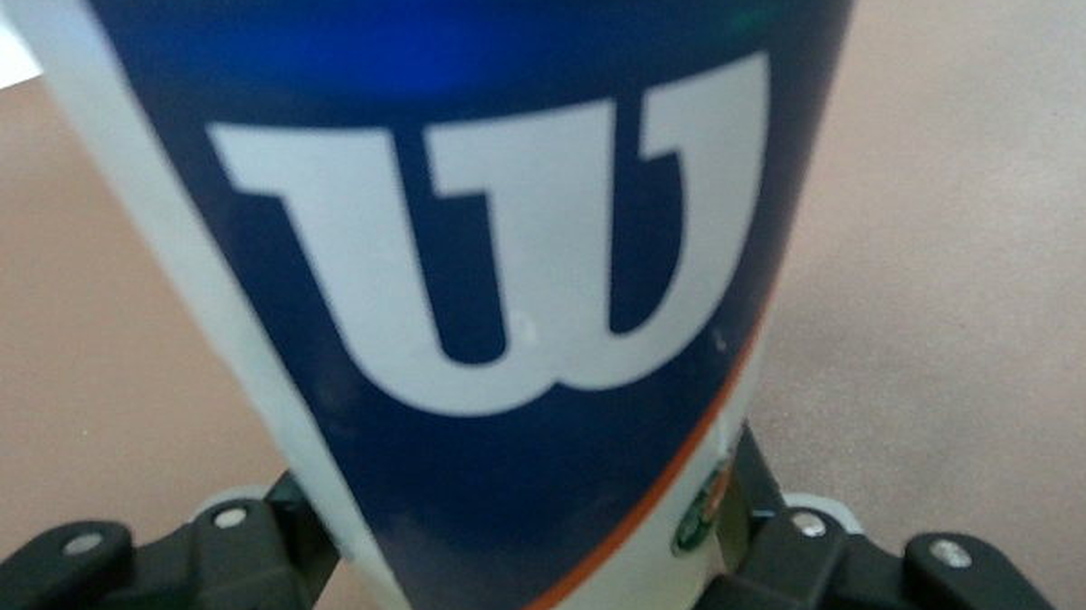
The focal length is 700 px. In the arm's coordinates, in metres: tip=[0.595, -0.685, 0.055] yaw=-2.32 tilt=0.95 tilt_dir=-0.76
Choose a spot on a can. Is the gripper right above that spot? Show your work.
Can: pixel (440, 60)
Spot straight below the gripper: (549, 566)
Gap right in the picture ≈ -0.003 m
Gap up in the picture ≈ -0.027 m, ignoring height (the point only appears above the landing spot because of the viewpoint)
Picture right, in the arm's axes = (cos(yaw), sin(yaw)) = (cos(-2.32), sin(-2.32)) = (-0.681, -0.732)
Picture up, in the arm's axes = (-sin(yaw), cos(yaw)) = (0.732, -0.681)
Move = gap right * picture right + gap up * picture up = -0.003 * (-0.681, -0.732) + (-0.027) * (0.732, -0.681) = (-0.018, 0.021) m
Target = tip + move = (0.595, -0.685) + (-0.018, 0.021) = (0.577, -0.664) m
Distance to move = sqrt((-0.018)^2 + 0.021^2) = 0.028 m
Lined up (within 0.02 m)? 0.028 >= 0.02, so no
